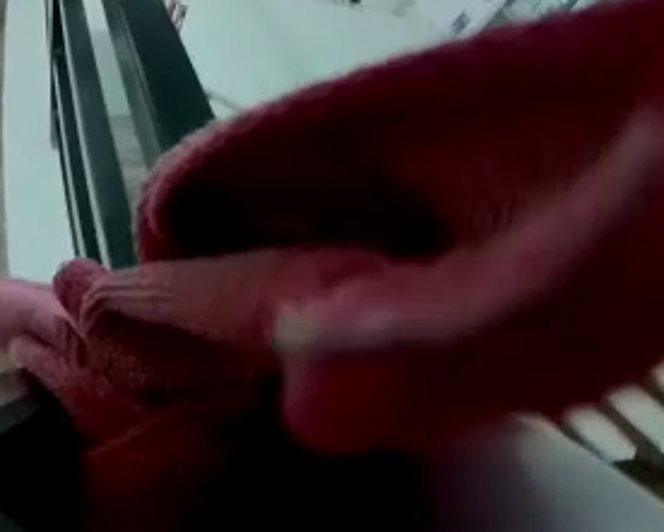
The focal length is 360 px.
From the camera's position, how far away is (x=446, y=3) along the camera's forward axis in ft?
22.96

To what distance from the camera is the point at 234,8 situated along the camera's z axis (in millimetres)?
2487

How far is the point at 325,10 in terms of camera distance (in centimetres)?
194.4

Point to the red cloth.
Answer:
(439, 239)

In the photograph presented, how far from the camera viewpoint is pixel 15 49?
735 millimetres

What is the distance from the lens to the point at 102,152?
0.32 metres

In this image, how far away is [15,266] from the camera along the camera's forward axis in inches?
25.13
